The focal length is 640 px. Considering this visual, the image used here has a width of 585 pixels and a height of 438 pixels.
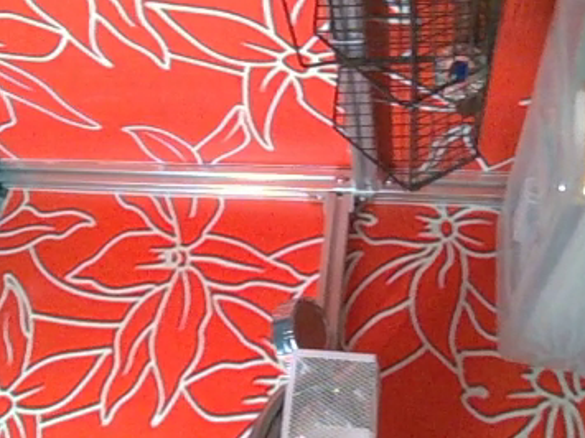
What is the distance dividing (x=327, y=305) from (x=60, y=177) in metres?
0.435

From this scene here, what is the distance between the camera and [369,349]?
2.573 ft

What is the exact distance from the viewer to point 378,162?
0.787m

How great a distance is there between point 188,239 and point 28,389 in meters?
0.284

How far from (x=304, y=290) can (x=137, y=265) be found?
23.3 cm

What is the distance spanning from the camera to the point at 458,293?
0.798 m

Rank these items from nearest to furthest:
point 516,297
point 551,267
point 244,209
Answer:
point 551,267 < point 516,297 < point 244,209

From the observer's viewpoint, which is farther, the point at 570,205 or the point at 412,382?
the point at 412,382

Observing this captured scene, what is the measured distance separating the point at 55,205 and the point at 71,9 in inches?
14.49

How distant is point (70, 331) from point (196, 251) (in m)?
0.199

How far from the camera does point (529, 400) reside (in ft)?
2.391

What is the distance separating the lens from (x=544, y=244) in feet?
1.635

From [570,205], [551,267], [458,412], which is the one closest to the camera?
[570,205]

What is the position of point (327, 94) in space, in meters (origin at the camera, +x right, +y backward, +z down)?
(0.038, -0.717, -0.136)

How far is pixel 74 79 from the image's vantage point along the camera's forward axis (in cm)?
74.6

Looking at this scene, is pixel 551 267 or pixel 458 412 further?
pixel 458 412

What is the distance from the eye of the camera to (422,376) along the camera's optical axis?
0.761 m

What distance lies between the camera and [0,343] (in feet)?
2.789

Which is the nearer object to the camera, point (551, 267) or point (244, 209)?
point (551, 267)

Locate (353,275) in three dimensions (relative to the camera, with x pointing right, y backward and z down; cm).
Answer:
(7.9, -82.7, 7.4)

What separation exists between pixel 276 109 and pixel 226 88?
0.063 metres

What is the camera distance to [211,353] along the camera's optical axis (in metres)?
0.804

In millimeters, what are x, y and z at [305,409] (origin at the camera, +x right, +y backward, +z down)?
(13, -595, 180)
